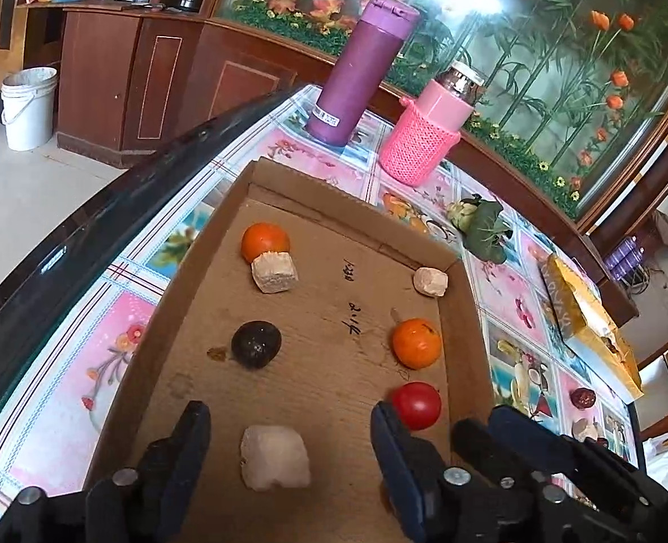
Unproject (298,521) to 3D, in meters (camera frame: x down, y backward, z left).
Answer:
(0.120, -0.136, 0.014)

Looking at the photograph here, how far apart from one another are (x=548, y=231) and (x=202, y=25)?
5.430 feet

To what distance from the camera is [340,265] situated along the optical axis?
276mm

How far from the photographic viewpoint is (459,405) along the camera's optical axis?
0.747 feet

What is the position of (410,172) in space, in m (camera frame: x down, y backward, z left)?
(-0.134, -0.450, -0.105)

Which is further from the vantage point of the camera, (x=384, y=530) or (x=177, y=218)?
(x=177, y=218)

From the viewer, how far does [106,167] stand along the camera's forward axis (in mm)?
1276

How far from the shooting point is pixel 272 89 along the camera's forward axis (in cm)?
118.5

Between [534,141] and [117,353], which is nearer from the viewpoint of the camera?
[117,353]

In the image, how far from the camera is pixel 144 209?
22.6 centimetres

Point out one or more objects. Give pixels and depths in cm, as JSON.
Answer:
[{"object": "shallow cardboard tray", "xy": [457, 298], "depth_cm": 29.1}, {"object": "red tomato", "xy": [418, 405], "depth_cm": 18.8}, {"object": "white chunk", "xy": [275, 457], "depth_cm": 13.3}, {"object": "dark round fruit", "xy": [257, 344], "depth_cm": 17.3}]

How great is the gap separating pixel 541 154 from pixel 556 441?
4.951 ft

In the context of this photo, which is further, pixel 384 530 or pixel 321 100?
pixel 321 100

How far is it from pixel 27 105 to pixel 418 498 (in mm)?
1842

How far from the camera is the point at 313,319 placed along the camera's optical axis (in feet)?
0.740

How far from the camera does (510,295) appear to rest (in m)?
0.410

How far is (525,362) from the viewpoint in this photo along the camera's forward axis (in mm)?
329

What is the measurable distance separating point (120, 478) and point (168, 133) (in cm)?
157.9
